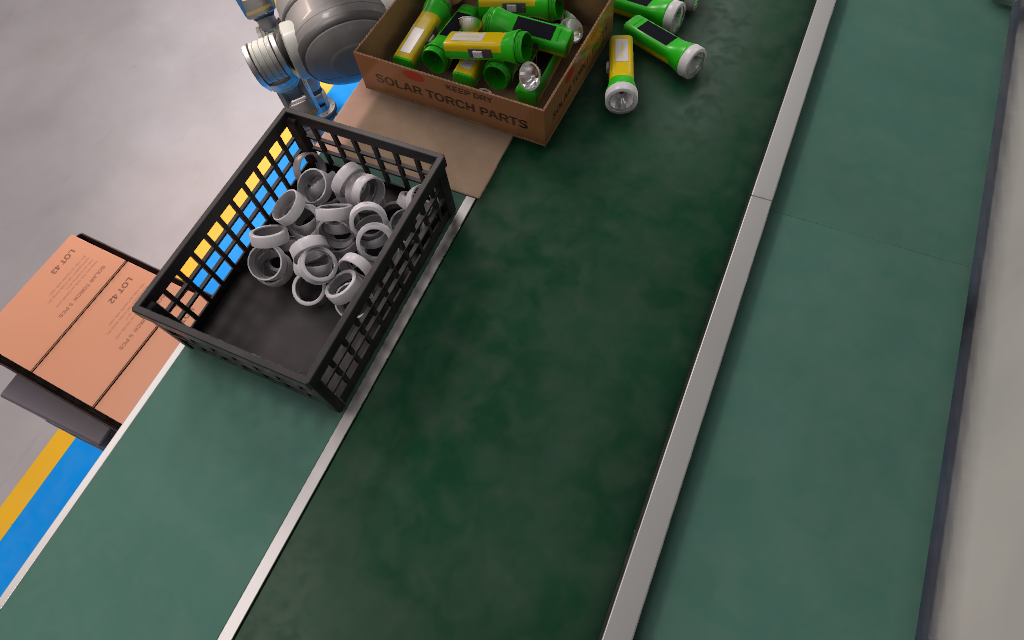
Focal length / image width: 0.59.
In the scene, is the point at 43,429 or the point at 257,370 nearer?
the point at 257,370

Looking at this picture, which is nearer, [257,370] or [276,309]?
[257,370]

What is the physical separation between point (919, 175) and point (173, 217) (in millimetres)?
1950

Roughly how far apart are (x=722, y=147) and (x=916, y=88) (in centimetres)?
32.4

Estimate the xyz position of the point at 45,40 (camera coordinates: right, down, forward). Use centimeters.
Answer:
(-178.0, -106.7, 235.0)

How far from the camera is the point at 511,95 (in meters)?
1.01

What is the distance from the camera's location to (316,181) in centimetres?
96.1

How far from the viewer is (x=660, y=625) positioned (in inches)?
26.18

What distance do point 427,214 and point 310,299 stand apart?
0.676 feet

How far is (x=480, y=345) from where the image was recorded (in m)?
0.83

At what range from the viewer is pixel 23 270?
188.1 cm

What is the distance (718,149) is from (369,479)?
695mm

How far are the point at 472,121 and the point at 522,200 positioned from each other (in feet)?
0.56

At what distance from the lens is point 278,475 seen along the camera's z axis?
30.31 inches

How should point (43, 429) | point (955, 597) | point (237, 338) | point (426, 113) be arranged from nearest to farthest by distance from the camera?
point (955, 597) → point (237, 338) → point (426, 113) → point (43, 429)

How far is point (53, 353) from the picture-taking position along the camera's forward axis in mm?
1208

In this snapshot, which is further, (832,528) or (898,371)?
(898,371)

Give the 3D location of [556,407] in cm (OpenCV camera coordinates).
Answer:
(5.7, 11.1, 78.2)

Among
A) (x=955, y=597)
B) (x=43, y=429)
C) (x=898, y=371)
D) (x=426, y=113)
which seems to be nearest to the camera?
(x=955, y=597)

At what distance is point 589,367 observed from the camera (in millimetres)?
802

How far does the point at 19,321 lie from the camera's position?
1.25 meters

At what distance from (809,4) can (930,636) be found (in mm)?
971

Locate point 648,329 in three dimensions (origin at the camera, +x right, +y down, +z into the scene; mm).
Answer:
(182, 13, 819)
